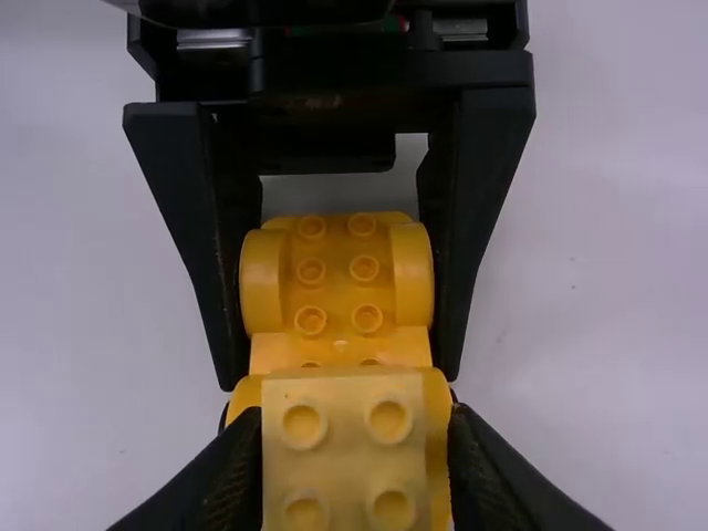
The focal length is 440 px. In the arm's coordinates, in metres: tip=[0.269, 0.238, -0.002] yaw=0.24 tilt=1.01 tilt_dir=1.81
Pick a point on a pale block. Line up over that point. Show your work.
Pale block: pixel (344, 453)
Where the gripper would land: (358, 429)
Gap right in the picture ≈ -0.003 m
Gap up in the picture ≈ -0.007 m
Picture right, in the arm's axes = (cos(yaw), sin(yaw)) = (cos(0.24), sin(0.24)) = (0.971, 0.238)
Picture up, in the arm's axes = (-sin(yaw), cos(yaw)) = (-0.238, 0.971)
Move = gap right × picture right + gap up × picture up = -0.003 × (0.971, 0.238) + (-0.007) × (-0.238, 0.971) = (-0.001, -0.008) m
Goal = tip + move = (0.269, 0.238) + (-0.001, -0.008) = (0.268, 0.230) m
Length of the move = √((-0.001)² + (-0.008)²) = 0.008 m
Lined up before the move (within 0.02 m)? 0.008 < 0.02, so yes
